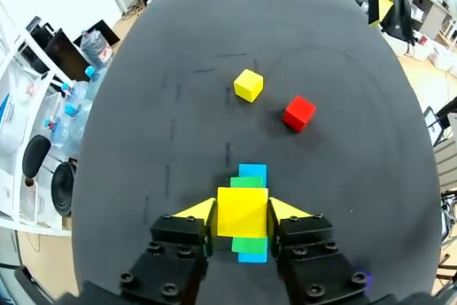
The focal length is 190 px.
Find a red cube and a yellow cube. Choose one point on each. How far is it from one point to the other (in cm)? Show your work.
Red cube: at (300, 110), depth ≈ 22.8 cm
Yellow cube: at (249, 83), depth ≈ 25.1 cm
Gap across the image ≈ 7.5 cm
Depth gap = 25.1 - 22.8 = 2.3 cm
Total distance = √(gap across the image² + depth gap²) = √(7.5² + 2.3²) = 7.8 cm
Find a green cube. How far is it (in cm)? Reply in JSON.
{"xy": [249, 181], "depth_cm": 16.9}
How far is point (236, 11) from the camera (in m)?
0.38
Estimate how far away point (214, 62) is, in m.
0.31
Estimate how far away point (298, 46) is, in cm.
31.8
